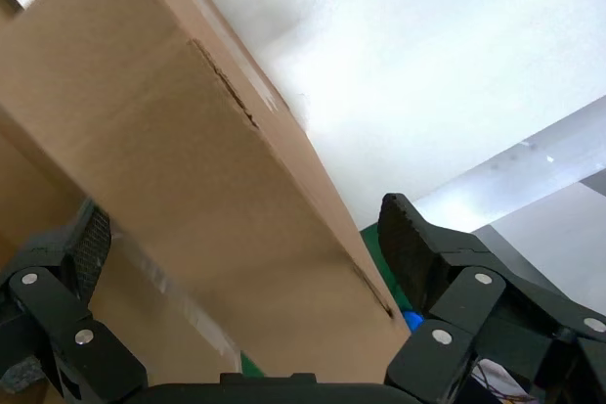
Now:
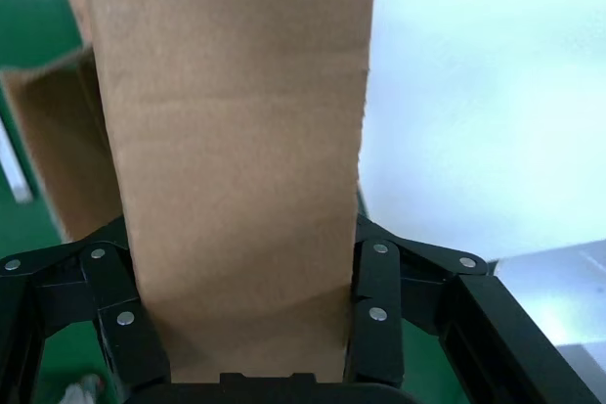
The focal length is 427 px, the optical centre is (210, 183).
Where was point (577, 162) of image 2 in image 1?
[430, 88]
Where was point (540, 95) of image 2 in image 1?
[355, 9]
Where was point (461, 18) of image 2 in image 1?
out of view
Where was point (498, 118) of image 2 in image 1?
[312, 59]
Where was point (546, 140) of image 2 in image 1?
[384, 70]
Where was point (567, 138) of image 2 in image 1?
[409, 59]
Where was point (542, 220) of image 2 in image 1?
[410, 171]
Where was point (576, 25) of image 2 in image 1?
out of view
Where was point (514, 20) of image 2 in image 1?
out of view
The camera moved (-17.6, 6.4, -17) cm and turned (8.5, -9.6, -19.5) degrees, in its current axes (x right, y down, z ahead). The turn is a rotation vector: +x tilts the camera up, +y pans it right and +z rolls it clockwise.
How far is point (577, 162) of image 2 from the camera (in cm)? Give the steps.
Same point in image 1: (430, 88)
Lens distortion: small
With the camera's turn undone = (430, 88) rotated by (-8.5, 9.6, 19.5) degrees = (537, 244)
Shift in y = 244 - 162 = 82 px
Pixels from centre = 244 - 183 = 61 px
Depth = (focal length · move down - pixels from centre · move ahead) / shift = (427 · 6.4 - 61 · (-17)) / 82 = (2732.8 - (-1037)) / 82 = 3769.8 / 82 = 46.0 cm
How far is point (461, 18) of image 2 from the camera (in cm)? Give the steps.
Same point in image 1: out of view, so can't triangulate
Estimated depth ≈ 43.3 cm
